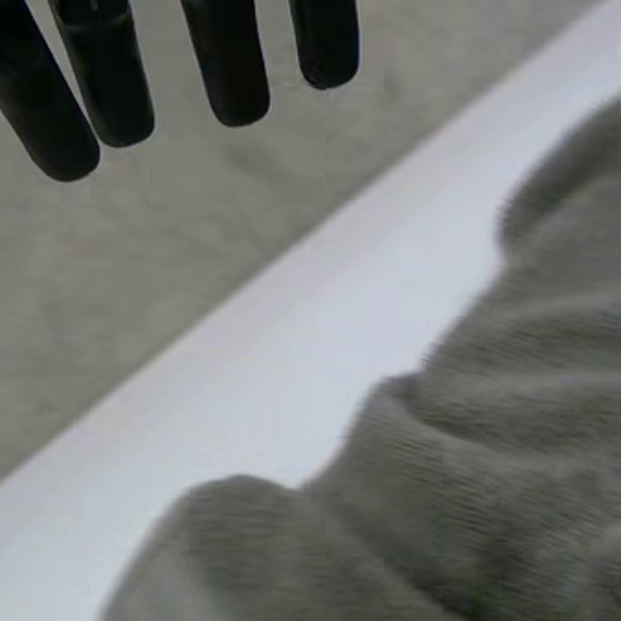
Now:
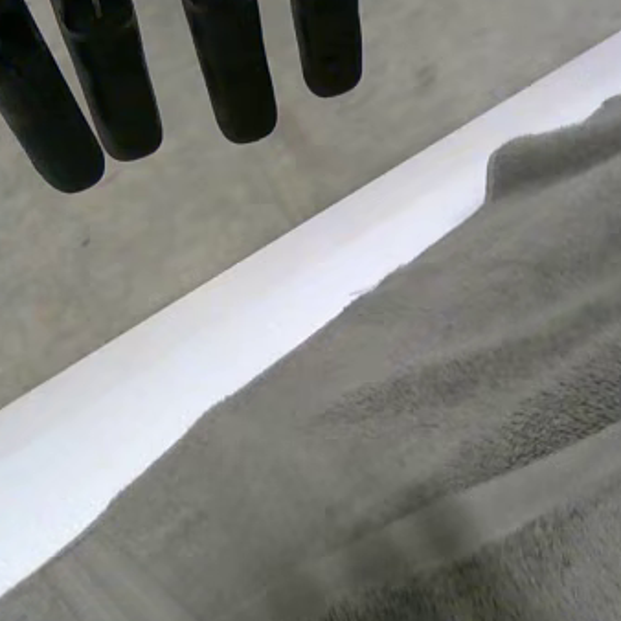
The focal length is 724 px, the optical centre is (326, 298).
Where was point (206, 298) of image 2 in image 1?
[190, 350]
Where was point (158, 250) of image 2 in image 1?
[133, 305]
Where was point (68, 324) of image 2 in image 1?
[46, 395]
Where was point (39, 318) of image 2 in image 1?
[14, 393]
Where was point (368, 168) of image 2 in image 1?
[342, 190]
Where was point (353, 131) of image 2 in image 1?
[323, 154]
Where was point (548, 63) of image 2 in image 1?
[514, 60]
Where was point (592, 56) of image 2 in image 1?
[559, 48]
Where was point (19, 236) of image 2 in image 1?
out of view
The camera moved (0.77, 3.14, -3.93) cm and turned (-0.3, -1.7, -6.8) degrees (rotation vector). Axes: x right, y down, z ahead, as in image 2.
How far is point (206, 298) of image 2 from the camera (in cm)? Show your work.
Match in image 1: (190, 350)
Lens distortion: small
Without the rotation = (190, 350) rotated by (0.3, 1.7, 6.8) degrees = (207, 331)
Disparity in y = 331 - 298 = 33 px
Pixels from centre = 331 - 298 = 33 px
Depth = (focal length * move down - pixels from centre * move ahead) / disparity = (724 * 3.14 - 33 * (-3.93)) / 33 = (2273.36 - (-129.69)) / 33 = 2403.05 / 33 = 72.8 cm
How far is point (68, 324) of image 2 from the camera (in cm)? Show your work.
Match in image 1: (46, 395)
Lens distortion: small
Without the rotation = (46, 395) rotated by (0.3, 1.7, 6.8) degrees = (61, 358)
Disparity in y = 358 - 324 = 34 px
Pixels from centre = 358 - 298 = 60 px
Depth = (focal length * move down - pixels from centre * move ahead) / disparity = (724 * 3.14 - 60 * (-3.93)) / 34 = (2273.36 - (-235.8)) / 34 = 2509.16 / 34 = 73.8 cm
